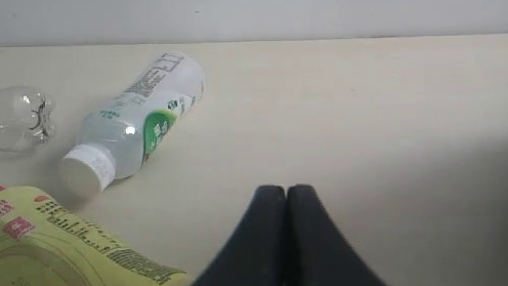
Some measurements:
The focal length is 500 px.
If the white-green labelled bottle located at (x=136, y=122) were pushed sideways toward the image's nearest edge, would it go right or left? left
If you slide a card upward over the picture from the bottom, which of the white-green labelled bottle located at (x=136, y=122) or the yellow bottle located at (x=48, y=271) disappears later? the white-green labelled bottle
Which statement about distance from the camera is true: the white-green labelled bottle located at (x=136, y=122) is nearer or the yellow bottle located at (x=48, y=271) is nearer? the yellow bottle is nearer
